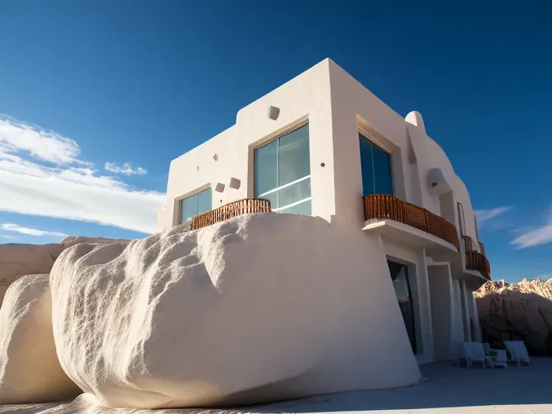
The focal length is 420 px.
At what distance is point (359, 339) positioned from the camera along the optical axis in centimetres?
849

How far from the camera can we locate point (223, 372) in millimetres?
6221

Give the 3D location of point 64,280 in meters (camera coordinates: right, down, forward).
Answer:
(-4.45, 1.55, 8.91)

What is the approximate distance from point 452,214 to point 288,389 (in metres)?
11.7

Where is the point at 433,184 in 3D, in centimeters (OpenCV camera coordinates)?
(561, -80, 1472)

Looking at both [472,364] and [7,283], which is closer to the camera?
[472,364]

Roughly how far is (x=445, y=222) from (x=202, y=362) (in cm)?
967

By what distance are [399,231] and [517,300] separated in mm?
12686

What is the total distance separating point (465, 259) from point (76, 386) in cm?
1426

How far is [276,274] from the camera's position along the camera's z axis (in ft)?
23.7

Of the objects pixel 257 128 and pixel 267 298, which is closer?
pixel 267 298

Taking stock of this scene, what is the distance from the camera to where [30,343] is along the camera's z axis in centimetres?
989

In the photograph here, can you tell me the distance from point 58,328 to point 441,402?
23.9 ft

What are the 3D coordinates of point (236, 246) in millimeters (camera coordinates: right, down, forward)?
(-657, 666, 7058)

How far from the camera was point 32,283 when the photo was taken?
10.6 meters

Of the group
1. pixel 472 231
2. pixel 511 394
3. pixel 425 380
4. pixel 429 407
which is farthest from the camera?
pixel 472 231

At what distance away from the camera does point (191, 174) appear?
1668 cm

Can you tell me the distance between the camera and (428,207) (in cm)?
1455

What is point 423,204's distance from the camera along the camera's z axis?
1391 cm

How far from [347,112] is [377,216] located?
9.64 feet

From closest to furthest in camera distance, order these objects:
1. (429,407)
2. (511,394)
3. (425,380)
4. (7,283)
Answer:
(429,407) < (511,394) < (425,380) < (7,283)

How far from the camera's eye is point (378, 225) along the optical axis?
9.86 metres

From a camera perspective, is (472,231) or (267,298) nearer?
(267,298)
